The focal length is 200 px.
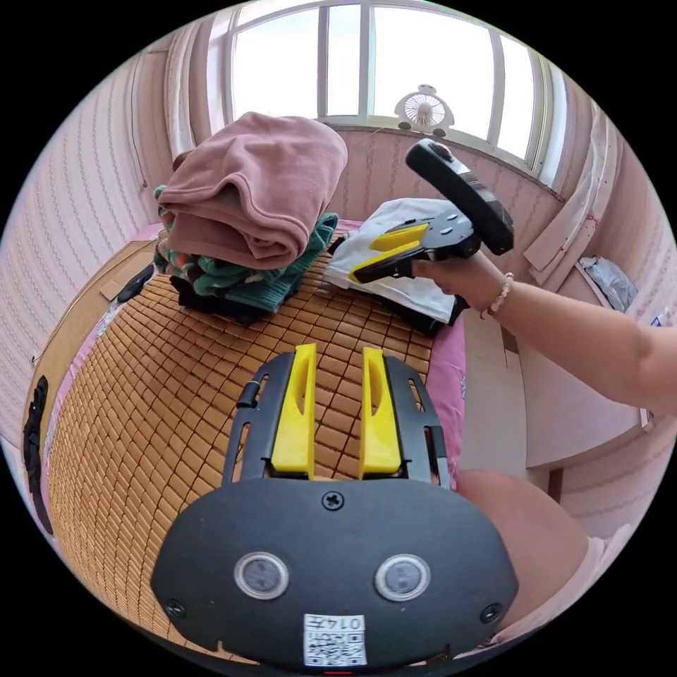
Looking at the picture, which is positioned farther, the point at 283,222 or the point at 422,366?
the point at 422,366

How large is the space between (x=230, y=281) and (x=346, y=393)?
25.9cm

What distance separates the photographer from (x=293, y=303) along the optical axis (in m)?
0.388

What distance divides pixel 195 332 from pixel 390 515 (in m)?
0.444

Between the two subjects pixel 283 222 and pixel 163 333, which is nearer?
pixel 283 222

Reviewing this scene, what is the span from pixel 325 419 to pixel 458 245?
253 millimetres

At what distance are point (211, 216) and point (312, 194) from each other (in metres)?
0.142

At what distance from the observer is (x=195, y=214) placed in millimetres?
187

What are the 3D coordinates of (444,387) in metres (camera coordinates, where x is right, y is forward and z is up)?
(0.167, 0.290, -0.067)

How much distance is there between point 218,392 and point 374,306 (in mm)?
318

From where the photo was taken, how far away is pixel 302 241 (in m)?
0.233

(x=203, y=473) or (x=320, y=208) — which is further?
(x=320, y=208)

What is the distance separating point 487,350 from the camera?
3.404 ft

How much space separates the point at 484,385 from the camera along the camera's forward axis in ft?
2.977

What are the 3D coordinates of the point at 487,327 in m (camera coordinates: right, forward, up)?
(1.015, 1.150, 0.125)

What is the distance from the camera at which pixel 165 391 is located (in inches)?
10.64

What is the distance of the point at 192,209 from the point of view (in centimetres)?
18.4

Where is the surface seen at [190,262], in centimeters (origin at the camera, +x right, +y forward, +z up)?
(-26.0, 26.9, 14.4)

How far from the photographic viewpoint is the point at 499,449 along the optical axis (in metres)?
0.716

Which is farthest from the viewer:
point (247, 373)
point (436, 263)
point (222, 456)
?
point (247, 373)

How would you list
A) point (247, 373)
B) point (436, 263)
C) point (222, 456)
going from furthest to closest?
point (247, 373), point (222, 456), point (436, 263)

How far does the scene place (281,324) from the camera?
0.356 m

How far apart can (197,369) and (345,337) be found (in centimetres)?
27.2
